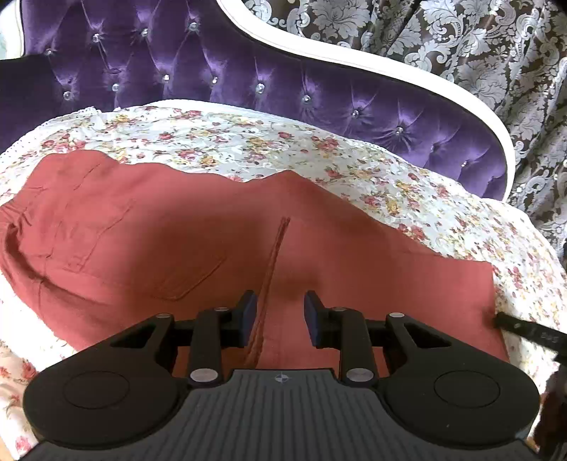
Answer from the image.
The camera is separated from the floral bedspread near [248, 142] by 368 mm.
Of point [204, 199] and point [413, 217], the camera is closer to point [204, 199].
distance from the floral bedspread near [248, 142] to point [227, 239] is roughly 205 mm
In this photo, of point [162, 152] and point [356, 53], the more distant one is point [356, 53].
